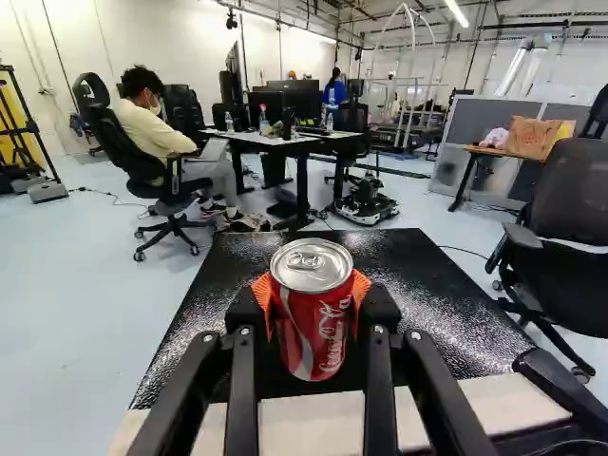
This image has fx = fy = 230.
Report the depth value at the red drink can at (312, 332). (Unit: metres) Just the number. 0.152
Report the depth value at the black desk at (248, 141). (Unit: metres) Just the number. 1.768
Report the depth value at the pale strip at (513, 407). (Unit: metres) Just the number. 0.215
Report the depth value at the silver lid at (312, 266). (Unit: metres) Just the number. 0.151
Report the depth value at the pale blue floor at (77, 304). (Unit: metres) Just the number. 1.319
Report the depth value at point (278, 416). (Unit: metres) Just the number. 0.198
